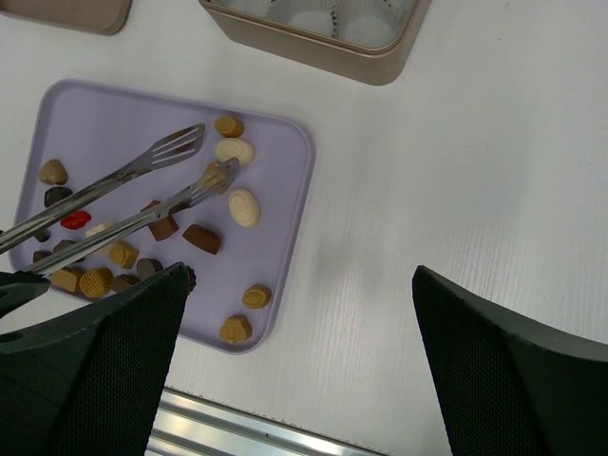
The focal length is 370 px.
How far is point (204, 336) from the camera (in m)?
0.355
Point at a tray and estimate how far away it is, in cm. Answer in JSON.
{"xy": [93, 127], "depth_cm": 39.3}
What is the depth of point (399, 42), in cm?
27.4
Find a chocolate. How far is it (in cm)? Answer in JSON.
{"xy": [199, 237], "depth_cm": 33.9}
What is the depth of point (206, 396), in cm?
35.7
